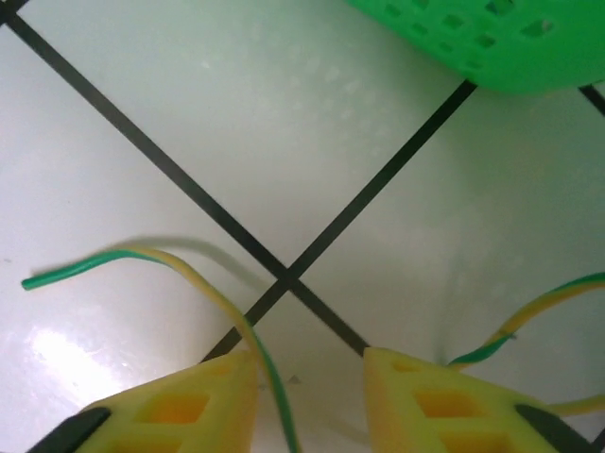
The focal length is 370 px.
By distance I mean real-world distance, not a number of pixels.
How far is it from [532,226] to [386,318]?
50mm

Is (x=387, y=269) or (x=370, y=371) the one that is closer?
(x=370, y=371)

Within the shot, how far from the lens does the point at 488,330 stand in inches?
4.13

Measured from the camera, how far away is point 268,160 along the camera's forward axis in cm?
10.0

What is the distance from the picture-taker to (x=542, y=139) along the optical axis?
0.11m

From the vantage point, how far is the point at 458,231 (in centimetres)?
10.4

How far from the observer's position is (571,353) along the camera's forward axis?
0.351 feet

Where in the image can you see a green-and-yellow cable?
[189,269]

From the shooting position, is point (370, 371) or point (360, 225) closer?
point (370, 371)

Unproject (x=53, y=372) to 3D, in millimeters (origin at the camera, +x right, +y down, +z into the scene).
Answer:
(-64, 36, 95)

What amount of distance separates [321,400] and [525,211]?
78 mm

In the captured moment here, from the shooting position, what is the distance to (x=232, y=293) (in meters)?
0.10

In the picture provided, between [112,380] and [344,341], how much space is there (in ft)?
0.20

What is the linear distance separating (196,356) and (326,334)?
3.5 centimetres

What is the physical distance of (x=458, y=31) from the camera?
7.9 centimetres

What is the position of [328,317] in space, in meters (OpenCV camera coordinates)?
(0.007, 0.024, 0.101)

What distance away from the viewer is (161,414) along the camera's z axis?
0.228ft
